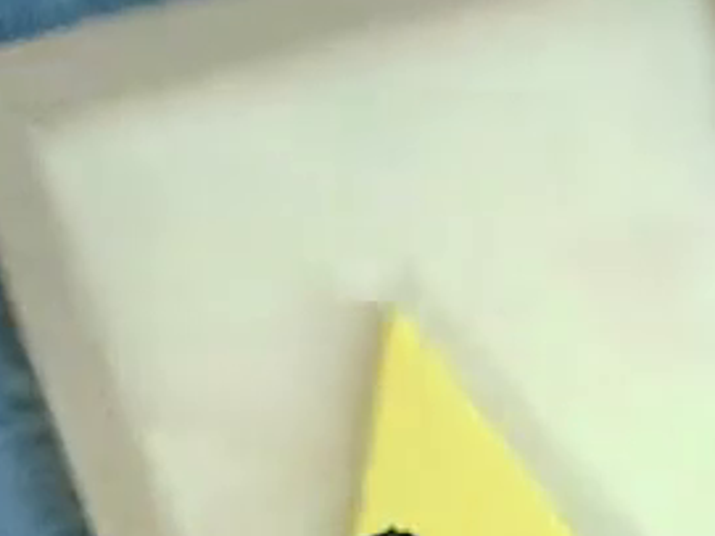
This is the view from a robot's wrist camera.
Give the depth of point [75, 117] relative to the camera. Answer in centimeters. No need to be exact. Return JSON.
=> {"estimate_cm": 17}
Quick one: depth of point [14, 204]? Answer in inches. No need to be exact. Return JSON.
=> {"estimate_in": 7}
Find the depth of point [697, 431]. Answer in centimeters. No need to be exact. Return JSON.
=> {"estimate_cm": 18}
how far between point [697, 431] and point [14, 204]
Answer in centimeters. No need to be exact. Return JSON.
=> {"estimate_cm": 10}
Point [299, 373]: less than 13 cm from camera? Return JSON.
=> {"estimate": false}
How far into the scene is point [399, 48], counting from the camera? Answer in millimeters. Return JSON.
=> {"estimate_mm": 170}
